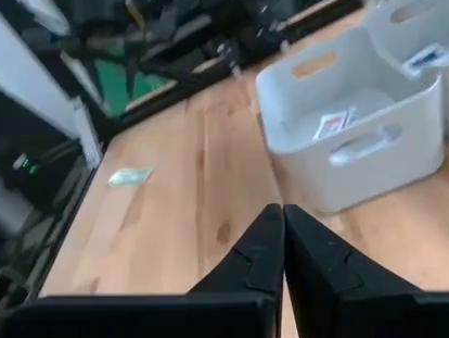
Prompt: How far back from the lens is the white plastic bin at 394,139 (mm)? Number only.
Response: 265

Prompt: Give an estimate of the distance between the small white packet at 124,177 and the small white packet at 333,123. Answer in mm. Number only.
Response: 350

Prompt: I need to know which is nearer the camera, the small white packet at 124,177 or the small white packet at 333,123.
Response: small white packet at 333,123

